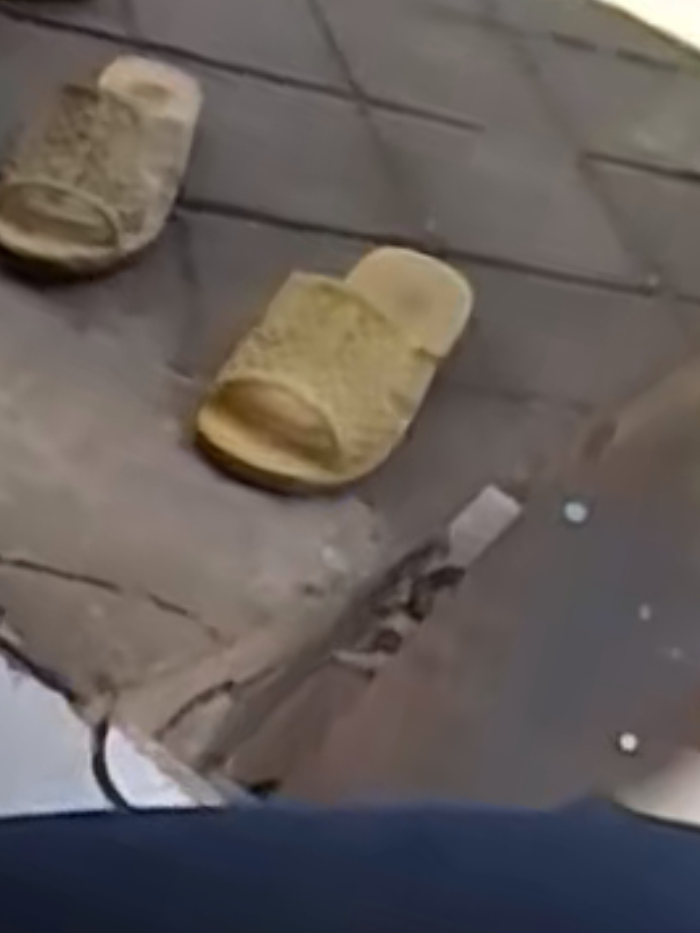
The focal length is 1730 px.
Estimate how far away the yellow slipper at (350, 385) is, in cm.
97.9
